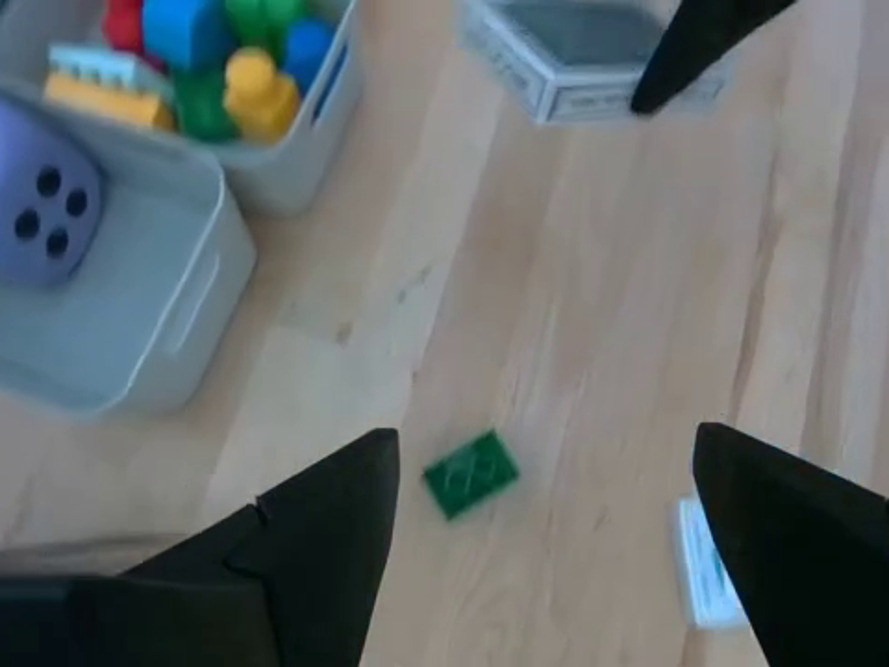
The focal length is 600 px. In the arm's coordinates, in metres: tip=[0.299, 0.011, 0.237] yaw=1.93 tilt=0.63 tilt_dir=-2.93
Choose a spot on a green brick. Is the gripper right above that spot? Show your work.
Green brick: at (471, 471)
Going straight down, the gripper lands at: (466, 485)
Offset right in the picture ≈ 0.002 m
Offset up in the picture ≈ 0.007 m
Picture right, in the arm's axes = (cos(yaw), sin(yaw)) = (cos(1.93), sin(1.93)) = (-0.352, 0.936)
Picture up, in the arm's axes = (-sin(yaw), cos(yaw)) = (-0.936, -0.352)
Move = offset right · picture right + offset up · picture up = 0.002 · (-0.352, 0.936) + 0.007 · (-0.936, -0.352) = (-0.007, -0.001) m
Target = tip + move = (0.299, 0.011) + (-0.007, -0.001) = (0.292, 0.010) m
Distance to move = √((-0.007)² + (-0.001)²) = 0.007 m
Lined up (within 0.02 m)? 0.007 < 0.02, so yes
